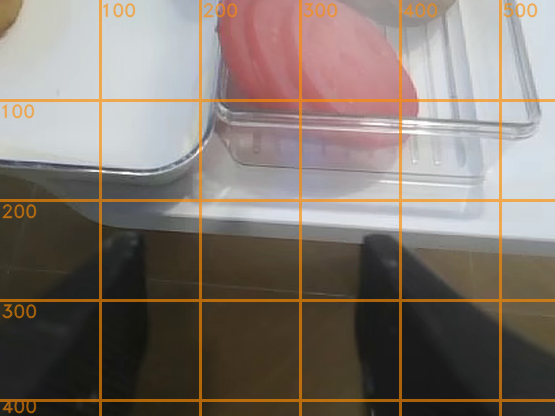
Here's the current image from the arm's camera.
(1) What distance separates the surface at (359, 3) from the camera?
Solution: The z-distance from the camera to the surface at (359, 3) is 12.2 inches.
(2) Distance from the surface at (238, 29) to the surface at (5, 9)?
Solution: The real-world distance between the surface at (5, 9) and the surface at (238, 29) is approximately 5.5 inches.
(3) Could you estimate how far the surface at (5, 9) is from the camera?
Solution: From where the picture was taken, the surface at (5, 9) is about 12.6 inches away.
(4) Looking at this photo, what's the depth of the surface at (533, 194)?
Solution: From the lens, the surface at (533, 194) is about 11.9 inches away.
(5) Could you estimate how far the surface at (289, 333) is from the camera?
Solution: The z-distance from the camera to the surface at (289, 333) is 42.0 inches.
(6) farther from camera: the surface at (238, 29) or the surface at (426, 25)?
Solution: Seen from the camera, of the surface at (238, 29) and the surface at (426, 25) the further one is the surface at (426, 25).
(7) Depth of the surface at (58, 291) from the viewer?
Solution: In camera coordinates, the surface at (58, 291) has a depth of 3.7 inches.
